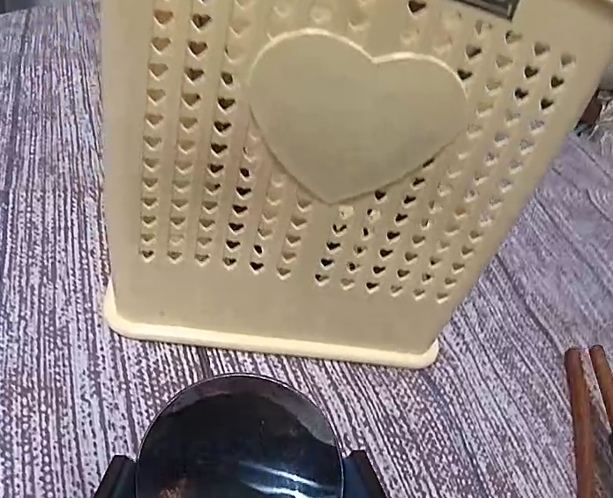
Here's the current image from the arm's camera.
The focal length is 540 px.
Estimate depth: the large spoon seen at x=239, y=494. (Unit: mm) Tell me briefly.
95 millimeters or so.
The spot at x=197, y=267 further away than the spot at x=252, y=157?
Yes
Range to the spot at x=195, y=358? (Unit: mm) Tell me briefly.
Approximately 183 millimeters.
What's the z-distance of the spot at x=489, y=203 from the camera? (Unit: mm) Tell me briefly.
158 millimeters.
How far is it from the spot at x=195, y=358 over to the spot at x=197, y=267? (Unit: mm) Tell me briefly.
Straight line: 35 millimeters.
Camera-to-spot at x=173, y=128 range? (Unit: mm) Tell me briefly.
I'd say 134 millimeters.
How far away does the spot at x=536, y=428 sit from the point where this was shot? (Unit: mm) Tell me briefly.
Its depth is about 197 millimeters.
